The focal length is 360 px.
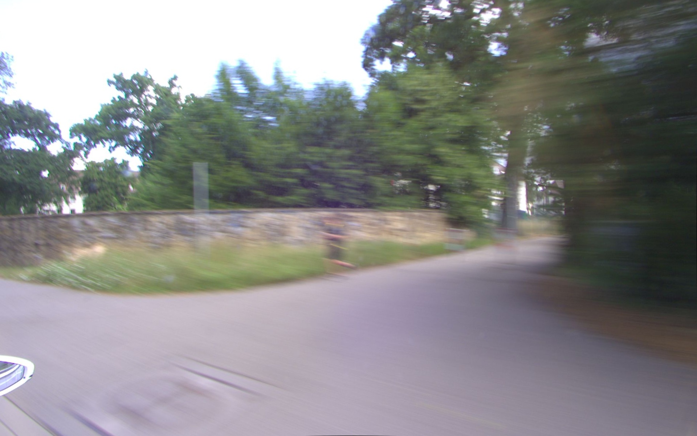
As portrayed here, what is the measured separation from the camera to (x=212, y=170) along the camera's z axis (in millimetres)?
15740

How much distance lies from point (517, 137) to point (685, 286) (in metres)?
3.89

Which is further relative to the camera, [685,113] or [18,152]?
[18,152]

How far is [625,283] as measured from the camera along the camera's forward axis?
539cm

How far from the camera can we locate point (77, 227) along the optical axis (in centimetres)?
1305

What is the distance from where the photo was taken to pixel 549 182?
6.16 meters

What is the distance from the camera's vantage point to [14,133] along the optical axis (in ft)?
135

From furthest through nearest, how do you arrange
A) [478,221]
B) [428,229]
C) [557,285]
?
[478,221] → [428,229] → [557,285]

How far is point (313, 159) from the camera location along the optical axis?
46.6ft

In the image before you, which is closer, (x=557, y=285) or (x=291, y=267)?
(x=557, y=285)

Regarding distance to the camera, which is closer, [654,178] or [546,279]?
[654,178]

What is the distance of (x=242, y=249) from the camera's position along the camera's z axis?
1042cm

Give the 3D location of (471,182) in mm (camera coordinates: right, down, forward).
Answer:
(5967, -1957, 17431)

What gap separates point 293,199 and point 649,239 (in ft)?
35.9

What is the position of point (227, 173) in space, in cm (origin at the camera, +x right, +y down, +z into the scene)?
(-478, -193, 1400)

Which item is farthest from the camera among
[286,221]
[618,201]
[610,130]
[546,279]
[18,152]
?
[18,152]

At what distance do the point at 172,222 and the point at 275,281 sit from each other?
21.7 feet

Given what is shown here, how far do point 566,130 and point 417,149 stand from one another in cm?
1035

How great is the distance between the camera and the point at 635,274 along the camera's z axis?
5.09 m

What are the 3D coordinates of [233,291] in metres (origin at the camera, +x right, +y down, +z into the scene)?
(-2.42, 1.35, 7.46)

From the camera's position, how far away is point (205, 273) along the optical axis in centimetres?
797

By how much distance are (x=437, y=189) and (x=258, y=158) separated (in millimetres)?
8521

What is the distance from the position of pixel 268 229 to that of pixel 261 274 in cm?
530
